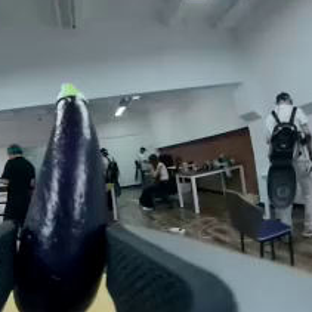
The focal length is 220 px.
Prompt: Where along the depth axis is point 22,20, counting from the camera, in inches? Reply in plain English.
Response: Relative to the camera, point 22,20 sits at a depth of 106.7 inches.

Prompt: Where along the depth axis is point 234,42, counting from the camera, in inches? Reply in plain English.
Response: Relative to the camera, point 234,42 sits at a depth of 162.3 inches.

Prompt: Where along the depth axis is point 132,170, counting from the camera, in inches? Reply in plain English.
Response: Relative to the camera, point 132,170 sits at a depth of 264.8 inches.

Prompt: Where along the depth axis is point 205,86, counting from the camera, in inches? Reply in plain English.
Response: Relative to the camera, point 205,86 sits at a depth of 151.9 inches.

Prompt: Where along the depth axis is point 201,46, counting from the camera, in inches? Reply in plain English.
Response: Relative to the camera, point 201,46 sits at a depth of 153.0 inches.

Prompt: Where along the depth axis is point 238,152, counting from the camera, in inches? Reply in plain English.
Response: Relative to the camera, point 238,152 sits at a depth of 205.7 inches.

